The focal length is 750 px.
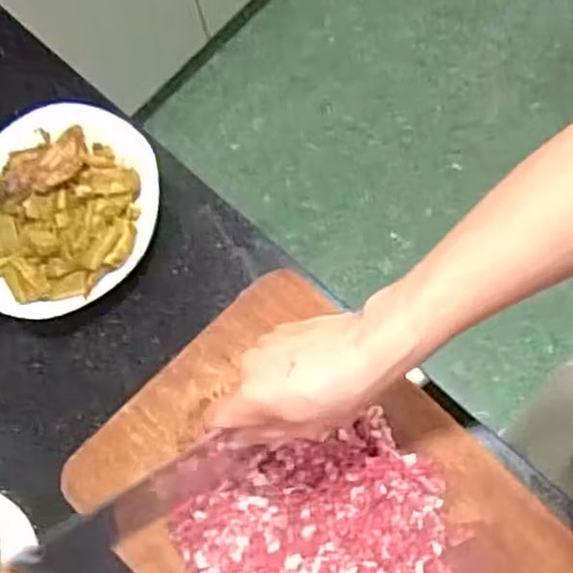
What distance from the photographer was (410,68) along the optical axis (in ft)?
5.21

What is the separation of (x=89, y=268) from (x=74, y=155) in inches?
3.96

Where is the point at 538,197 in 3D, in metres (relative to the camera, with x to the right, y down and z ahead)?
(0.143, -0.049, 0.427)

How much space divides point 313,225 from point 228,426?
3.413 feet

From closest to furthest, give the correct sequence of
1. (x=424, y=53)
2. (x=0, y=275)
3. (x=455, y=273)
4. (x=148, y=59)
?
1. (x=455, y=273)
2. (x=0, y=275)
3. (x=424, y=53)
4. (x=148, y=59)

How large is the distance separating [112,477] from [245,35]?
120.7 cm

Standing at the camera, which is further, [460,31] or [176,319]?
[460,31]

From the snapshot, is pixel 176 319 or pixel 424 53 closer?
pixel 176 319

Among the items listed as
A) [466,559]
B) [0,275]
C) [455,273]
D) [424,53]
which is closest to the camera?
[455,273]

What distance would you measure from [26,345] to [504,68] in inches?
48.21

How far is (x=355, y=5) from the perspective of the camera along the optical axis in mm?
1627

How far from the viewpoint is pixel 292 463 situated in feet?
1.87

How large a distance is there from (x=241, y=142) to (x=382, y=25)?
38.2 cm

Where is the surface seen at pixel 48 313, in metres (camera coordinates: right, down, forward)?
(-0.198, 0.026, 0.652)

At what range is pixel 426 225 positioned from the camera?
4.818ft

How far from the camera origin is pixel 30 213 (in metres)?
0.68

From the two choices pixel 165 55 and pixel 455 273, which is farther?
pixel 165 55

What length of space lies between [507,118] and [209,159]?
59.4 centimetres

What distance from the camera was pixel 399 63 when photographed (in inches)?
62.62

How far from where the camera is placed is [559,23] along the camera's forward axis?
5.249 feet

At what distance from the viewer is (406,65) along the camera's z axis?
1.59 meters

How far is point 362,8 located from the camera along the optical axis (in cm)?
162.0

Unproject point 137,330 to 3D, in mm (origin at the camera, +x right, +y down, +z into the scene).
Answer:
(-128, 41, 665)
